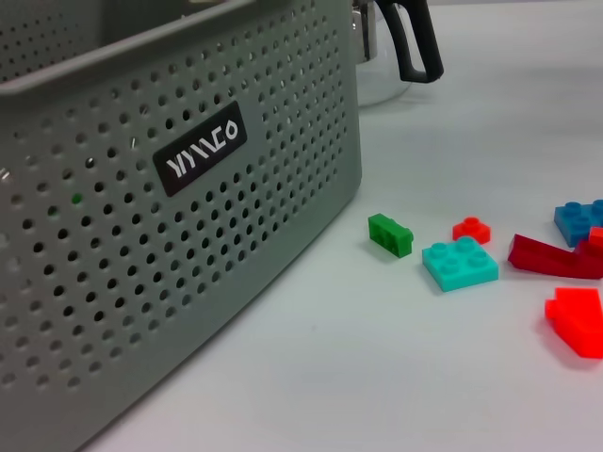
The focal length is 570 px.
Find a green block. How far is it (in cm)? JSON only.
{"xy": [386, 233], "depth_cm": 35.0}
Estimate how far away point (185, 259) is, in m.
0.270
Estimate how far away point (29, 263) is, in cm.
21.2
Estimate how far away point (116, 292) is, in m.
0.244
